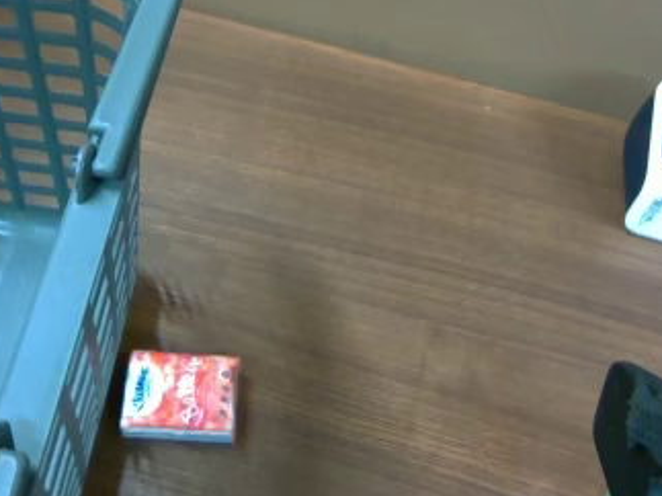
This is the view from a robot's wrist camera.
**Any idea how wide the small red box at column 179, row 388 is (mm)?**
Measured across, the small red box at column 179, row 388 comes to 71 millimetres.

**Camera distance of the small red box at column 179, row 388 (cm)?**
Measured from the camera, the small red box at column 179, row 388 is 43.0 centimetres away.

